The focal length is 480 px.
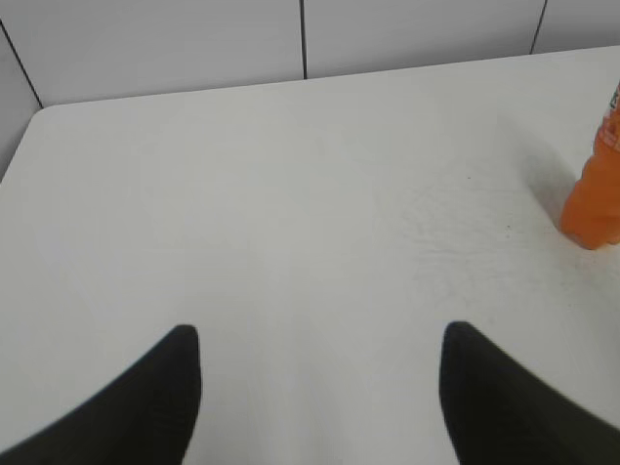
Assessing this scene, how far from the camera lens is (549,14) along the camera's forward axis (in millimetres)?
751

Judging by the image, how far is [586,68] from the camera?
2.352 feet

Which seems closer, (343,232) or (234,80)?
(343,232)

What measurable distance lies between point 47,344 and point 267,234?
228 mm

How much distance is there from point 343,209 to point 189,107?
0.319m

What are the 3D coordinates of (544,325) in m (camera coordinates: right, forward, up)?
(0.203, 0.422, -0.081)

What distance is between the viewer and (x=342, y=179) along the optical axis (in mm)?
576

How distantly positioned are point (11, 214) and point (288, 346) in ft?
1.252

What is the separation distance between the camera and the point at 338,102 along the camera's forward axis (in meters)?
0.698

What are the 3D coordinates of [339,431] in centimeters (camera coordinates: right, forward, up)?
(2.2, 37.1, -15.0)

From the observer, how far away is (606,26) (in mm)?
774

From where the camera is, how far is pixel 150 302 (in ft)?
1.530

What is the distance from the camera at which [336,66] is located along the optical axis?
77.5 cm

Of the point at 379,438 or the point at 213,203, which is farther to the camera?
the point at 213,203

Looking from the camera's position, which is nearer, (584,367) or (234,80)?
(584,367)

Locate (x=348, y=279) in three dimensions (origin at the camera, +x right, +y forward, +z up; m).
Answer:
(0.037, 0.470, -0.046)

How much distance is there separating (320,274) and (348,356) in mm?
93

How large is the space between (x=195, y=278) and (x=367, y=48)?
485mm

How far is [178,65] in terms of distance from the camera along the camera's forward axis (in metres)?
0.729

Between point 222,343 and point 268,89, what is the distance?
1.450 ft

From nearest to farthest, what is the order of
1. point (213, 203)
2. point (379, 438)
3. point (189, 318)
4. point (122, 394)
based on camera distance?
point (122, 394) < point (379, 438) < point (189, 318) < point (213, 203)

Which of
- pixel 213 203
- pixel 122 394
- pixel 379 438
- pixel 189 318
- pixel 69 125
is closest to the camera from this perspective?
pixel 122 394

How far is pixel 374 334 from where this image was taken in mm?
427
